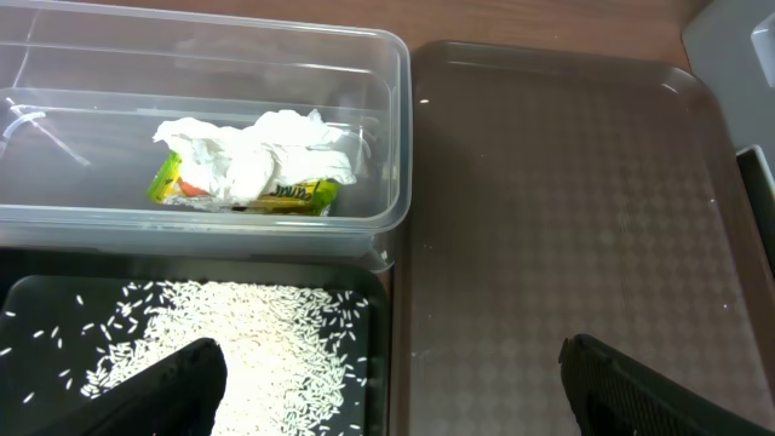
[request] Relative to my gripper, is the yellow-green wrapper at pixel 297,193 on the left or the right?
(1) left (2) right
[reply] (1) left
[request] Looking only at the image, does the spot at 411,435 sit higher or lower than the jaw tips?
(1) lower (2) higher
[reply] (1) lower
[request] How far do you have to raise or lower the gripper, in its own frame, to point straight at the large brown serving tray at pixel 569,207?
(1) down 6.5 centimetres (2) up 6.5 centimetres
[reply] (1) down 6.5 centimetres
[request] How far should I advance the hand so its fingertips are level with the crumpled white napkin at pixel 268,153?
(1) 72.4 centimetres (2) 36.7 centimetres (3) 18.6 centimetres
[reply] (3) 18.6 centimetres
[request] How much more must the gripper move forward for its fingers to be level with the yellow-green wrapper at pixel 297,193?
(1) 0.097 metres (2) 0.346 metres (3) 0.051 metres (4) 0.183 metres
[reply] (4) 0.183 metres
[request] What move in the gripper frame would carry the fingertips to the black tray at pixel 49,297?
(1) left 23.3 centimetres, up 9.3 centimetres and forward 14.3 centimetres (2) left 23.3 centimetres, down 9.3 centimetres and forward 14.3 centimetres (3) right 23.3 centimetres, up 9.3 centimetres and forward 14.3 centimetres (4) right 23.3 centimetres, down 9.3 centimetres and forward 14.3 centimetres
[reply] (2) left 23.3 centimetres, down 9.3 centimetres and forward 14.3 centimetres
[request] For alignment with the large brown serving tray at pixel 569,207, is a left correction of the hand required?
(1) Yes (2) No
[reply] (2) No
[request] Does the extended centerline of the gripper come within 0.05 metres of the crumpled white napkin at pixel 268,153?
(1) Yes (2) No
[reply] (2) No
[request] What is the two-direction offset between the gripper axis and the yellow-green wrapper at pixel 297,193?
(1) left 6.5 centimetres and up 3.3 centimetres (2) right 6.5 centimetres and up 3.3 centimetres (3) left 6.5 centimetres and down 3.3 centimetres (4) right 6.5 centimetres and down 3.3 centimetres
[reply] (3) left 6.5 centimetres and down 3.3 centimetres
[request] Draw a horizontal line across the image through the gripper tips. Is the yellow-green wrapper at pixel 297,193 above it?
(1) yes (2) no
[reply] (1) yes
